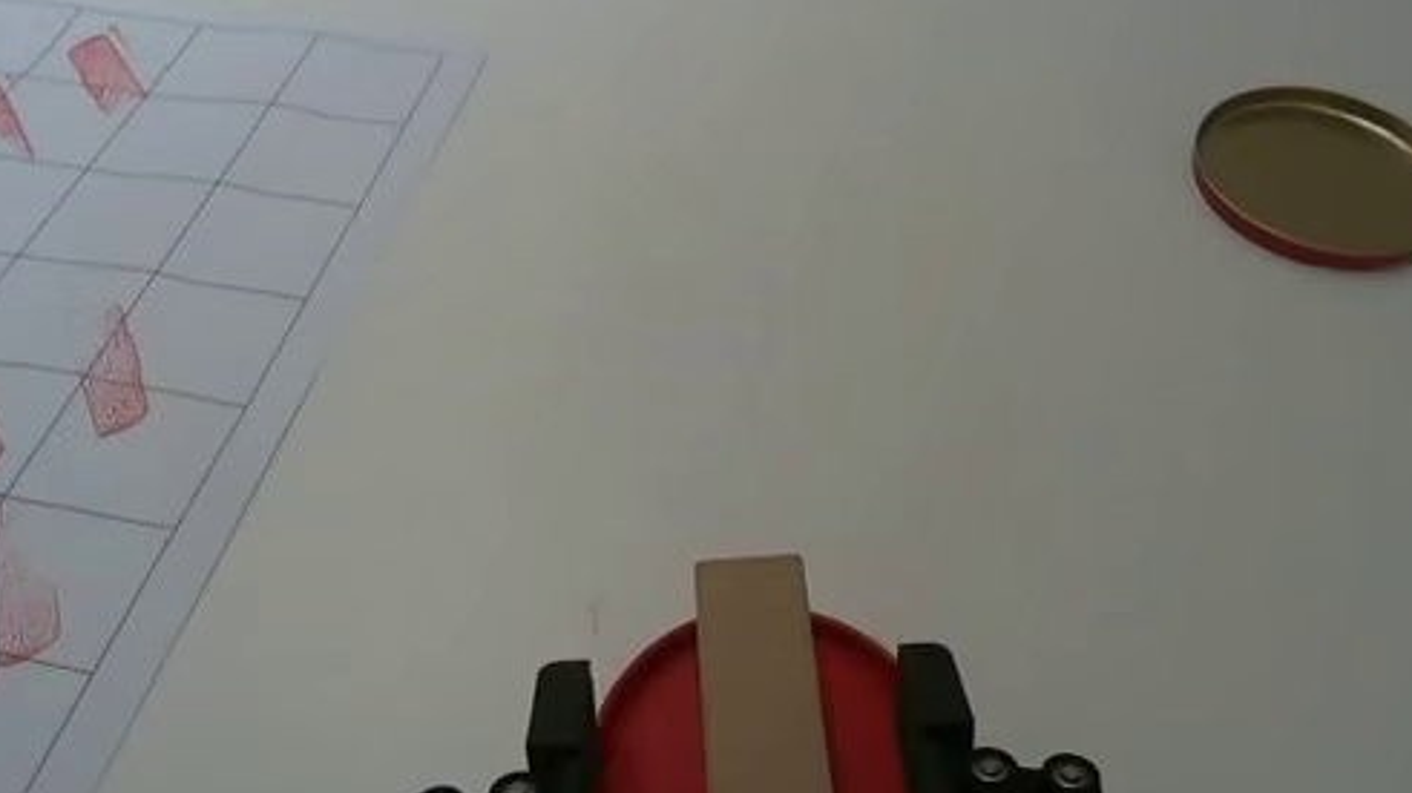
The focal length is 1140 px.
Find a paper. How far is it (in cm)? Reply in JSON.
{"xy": [61, 438], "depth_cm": 24.9}
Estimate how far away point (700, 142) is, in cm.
30.8
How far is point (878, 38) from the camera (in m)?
0.33
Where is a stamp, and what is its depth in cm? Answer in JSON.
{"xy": [763, 728], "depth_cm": 17.3}
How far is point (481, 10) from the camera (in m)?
0.34
